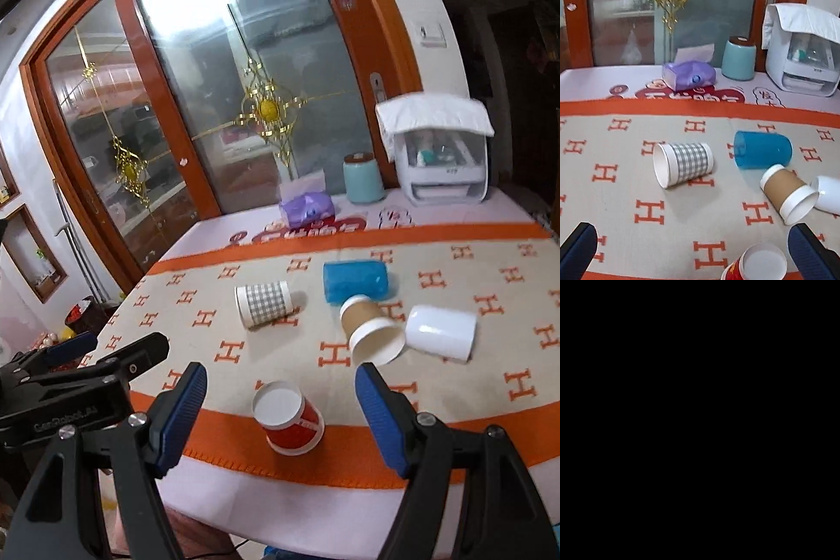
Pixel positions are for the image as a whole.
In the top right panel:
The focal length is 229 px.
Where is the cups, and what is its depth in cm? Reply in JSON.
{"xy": [684, 164], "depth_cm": 35.1}
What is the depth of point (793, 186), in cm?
31.7
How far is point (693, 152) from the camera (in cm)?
36.4
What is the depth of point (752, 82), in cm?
71.5
